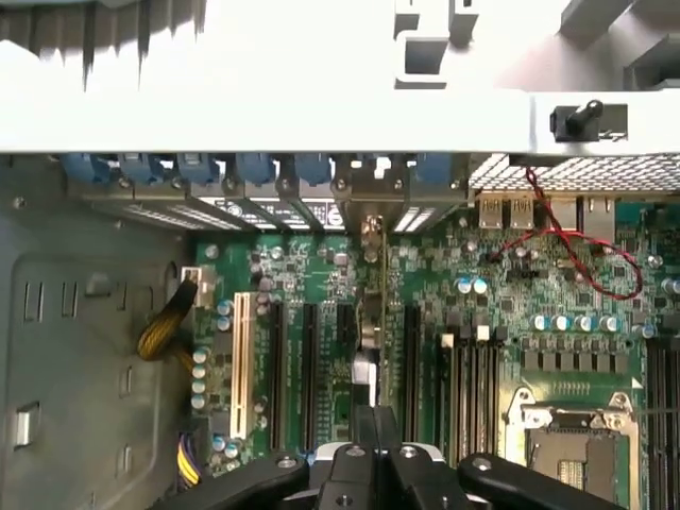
Operator: How far away from the viewer does the spot at pixel (x=471, y=350) sit, in centimetres?
Robot: 24.4
Operator: Is the spot at pixel (x=398, y=190) nearer to the point the photo was taken from than the spot at pixel (x=155, y=285)? (yes/no)
Robot: Yes
Operator: What's the distance to the spot at pixel (x=486, y=374) from the camera position, in centimetres?
Robot: 24.6
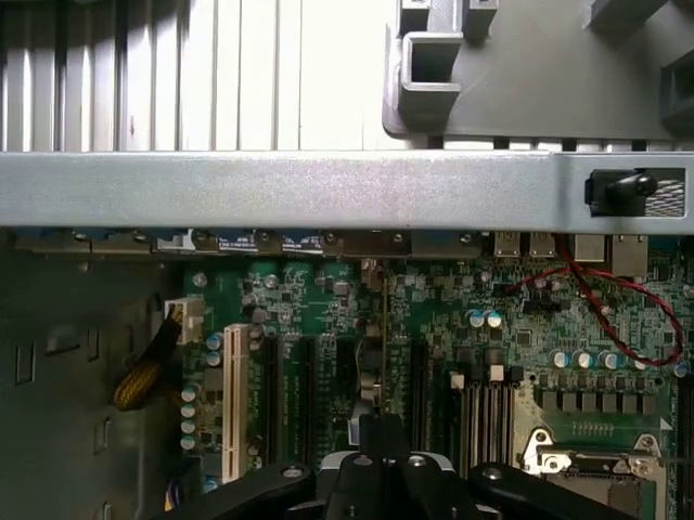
Operator: How far away from the viewer does the spot at pixel (x=76, y=37) sit, in centimetres?
Robot: 27.3
Operator: Is the spot at pixel (x=513, y=170) nearer to the point the photo was taken from than the spot at pixel (x=79, y=319)? (yes/no)
Robot: Yes
Operator: What's the distance to the spot at pixel (x=575, y=307) from the camera position, in centimetres?
Robot: 23.2
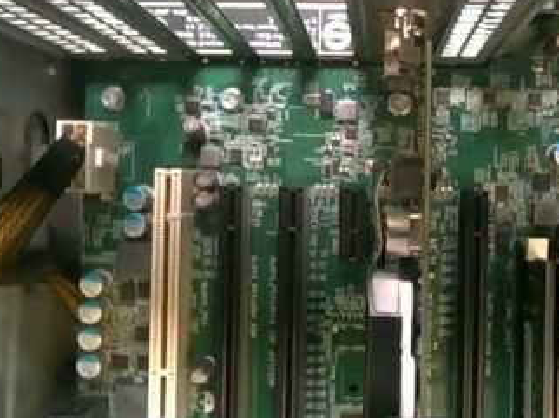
Operator: How far away from the viewer does the spot at pixel (x=129, y=122) sit, in centimetres?
Robot: 24.7
Operator: Is the spot at pixel (x=433, y=372) nearer to the point the photo was taken from than the spot at pixel (x=294, y=26)? (yes/no)
Robot: No
Operator: What's the distance to the spot at pixel (x=551, y=47) from the camera position, in centimetres?
Robot: 22.1
